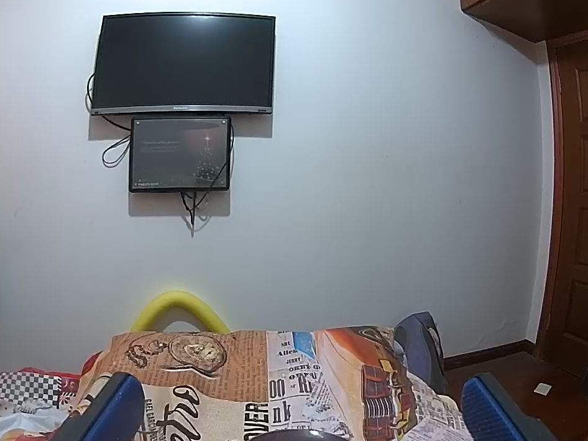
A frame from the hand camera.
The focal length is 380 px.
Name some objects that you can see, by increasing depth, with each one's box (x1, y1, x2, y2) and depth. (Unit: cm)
1. black television: [91, 12, 275, 114]; 125.3 cm
2. small black monitor: [129, 117, 232, 192]; 133.6 cm

